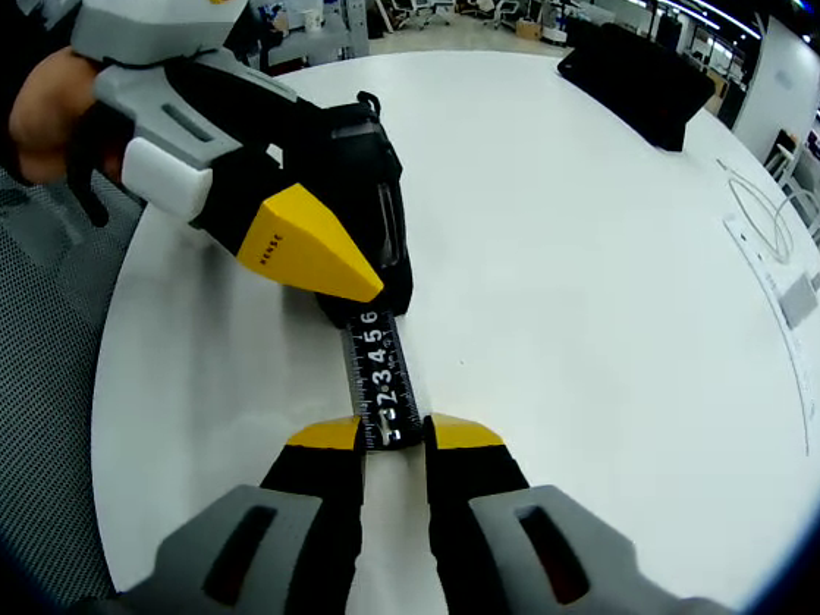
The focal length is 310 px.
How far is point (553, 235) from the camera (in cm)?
18.0
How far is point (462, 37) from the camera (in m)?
2.999
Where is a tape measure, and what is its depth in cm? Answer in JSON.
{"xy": [379, 376], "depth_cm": 11.7}
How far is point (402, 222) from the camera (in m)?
0.126
